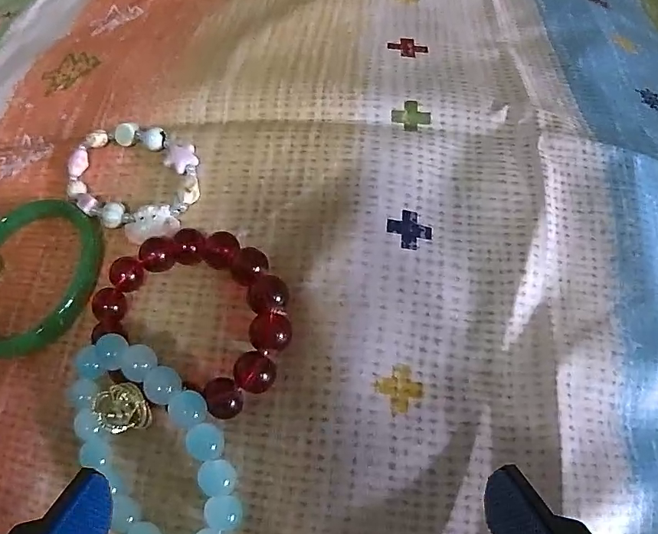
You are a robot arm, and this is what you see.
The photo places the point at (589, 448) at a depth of 126 mm.
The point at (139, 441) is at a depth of 135 mm.
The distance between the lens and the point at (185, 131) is 196 mm.
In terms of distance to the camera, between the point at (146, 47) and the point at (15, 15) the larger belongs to the point at (15, 15).
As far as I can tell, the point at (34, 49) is 256 mm from the camera.
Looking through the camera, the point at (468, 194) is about 172 mm away.
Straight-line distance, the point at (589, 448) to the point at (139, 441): 146 mm.
